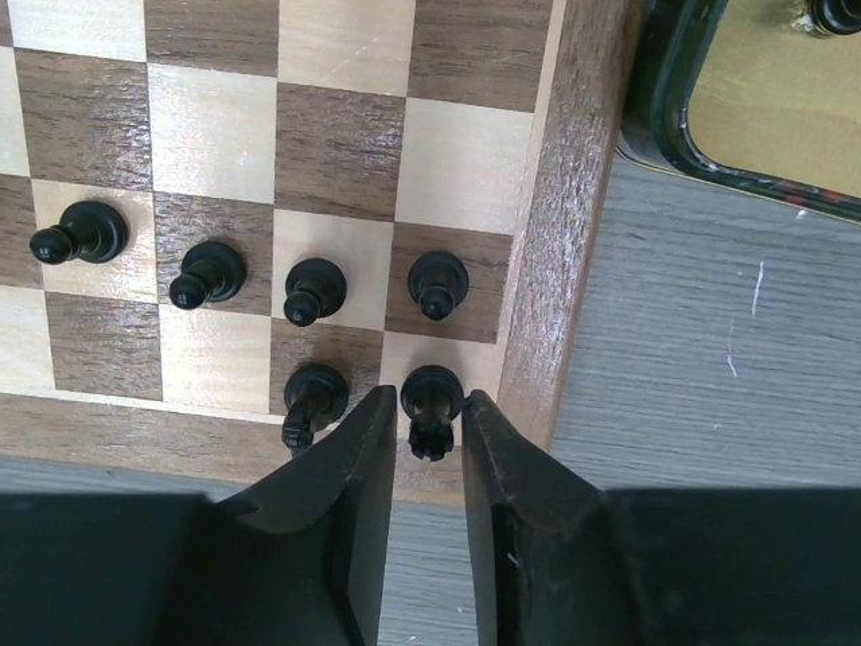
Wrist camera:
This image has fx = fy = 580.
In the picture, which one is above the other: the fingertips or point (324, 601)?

the fingertips

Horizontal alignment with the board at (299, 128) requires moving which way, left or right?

left

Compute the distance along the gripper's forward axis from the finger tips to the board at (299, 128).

4.5 centimeters

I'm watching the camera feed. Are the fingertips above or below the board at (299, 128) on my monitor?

below

